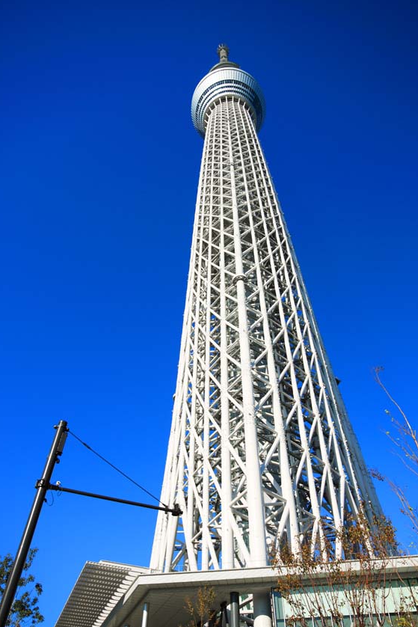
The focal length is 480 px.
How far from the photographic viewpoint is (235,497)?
944 inches

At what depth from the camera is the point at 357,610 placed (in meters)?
10.7

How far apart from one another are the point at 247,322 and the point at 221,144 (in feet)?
86.9

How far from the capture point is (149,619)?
2056 cm

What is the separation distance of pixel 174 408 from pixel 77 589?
50.3 ft

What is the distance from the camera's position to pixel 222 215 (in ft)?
132

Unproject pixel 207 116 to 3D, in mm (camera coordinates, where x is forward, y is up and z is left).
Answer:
(60093, 24174, 138)

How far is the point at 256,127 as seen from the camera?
2442 inches

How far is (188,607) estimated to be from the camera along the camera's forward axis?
19550mm

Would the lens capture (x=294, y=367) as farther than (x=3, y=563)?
Yes

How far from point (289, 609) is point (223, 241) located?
87.4 feet

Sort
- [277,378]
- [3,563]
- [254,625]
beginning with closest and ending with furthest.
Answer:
[254,625] → [3,563] → [277,378]

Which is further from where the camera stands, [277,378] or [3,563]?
[277,378]

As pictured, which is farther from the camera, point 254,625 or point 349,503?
point 349,503

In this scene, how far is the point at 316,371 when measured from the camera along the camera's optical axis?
31739mm

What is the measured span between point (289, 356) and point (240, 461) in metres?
8.32

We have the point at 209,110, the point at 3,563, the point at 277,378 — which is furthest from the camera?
the point at 209,110

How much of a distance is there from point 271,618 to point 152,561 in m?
12.2

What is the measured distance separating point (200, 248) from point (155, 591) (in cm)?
2708

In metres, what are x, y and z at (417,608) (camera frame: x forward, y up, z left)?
(15.50, -9.86, -6.98)

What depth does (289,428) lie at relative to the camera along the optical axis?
1111 inches

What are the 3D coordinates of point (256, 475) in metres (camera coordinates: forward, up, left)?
(23.12, -7.91, -2.35)

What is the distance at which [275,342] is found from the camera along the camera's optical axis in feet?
102
